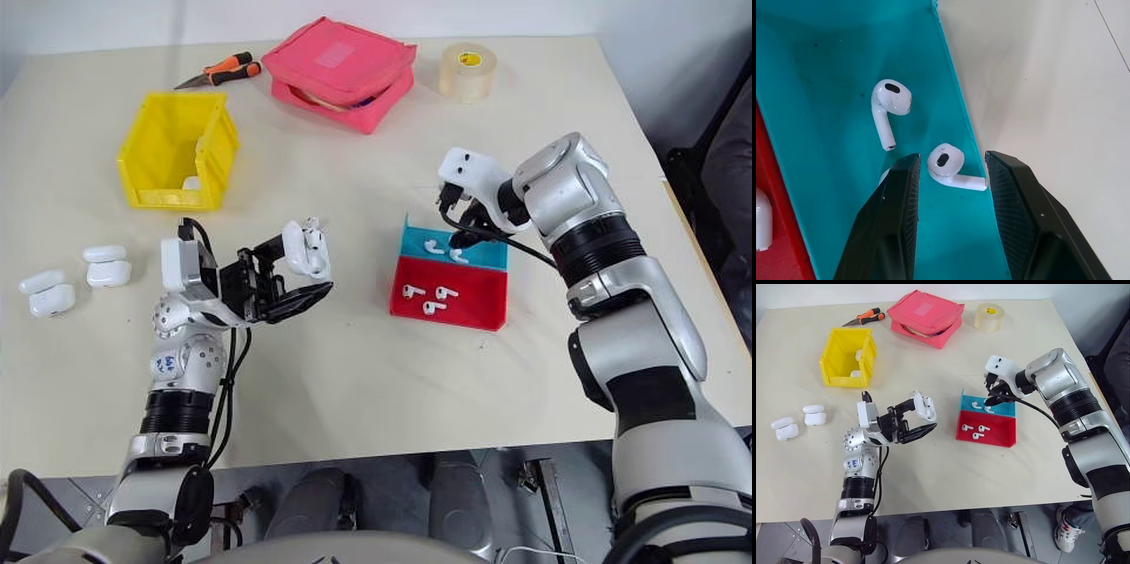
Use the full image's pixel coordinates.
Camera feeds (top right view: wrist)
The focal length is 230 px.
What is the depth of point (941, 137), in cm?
14.5
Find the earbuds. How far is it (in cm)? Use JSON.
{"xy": [944, 161], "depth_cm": 12.2}
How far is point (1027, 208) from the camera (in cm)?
6.2
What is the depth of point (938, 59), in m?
0.141
